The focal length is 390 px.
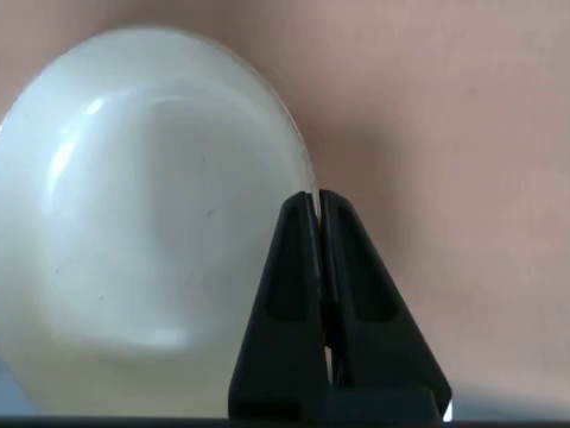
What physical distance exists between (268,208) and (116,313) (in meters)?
0.082

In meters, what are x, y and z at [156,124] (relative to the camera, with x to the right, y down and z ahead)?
(-0.053, -0.037, 0.161)

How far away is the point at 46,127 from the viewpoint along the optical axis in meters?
0.160

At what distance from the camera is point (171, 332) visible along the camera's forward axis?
170 mm

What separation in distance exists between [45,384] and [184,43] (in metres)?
0.143

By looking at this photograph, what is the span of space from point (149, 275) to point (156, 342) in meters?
0.029

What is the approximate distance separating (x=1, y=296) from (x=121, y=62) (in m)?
0.107

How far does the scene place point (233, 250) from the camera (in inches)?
6.41

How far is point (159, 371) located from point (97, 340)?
0.099 feet

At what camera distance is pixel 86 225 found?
170 mm

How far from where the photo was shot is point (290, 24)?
0.484 feet

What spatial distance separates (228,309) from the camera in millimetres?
164

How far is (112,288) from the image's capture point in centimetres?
17.1

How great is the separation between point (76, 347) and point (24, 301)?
0.096 ft

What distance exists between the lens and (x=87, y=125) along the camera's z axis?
162mm

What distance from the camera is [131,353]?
0.167 meters

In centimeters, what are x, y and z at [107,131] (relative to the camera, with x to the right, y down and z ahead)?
(-7.4, -3.5, 16.3)

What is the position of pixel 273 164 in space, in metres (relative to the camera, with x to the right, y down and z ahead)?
(-0.004, -0.019, 0.150)
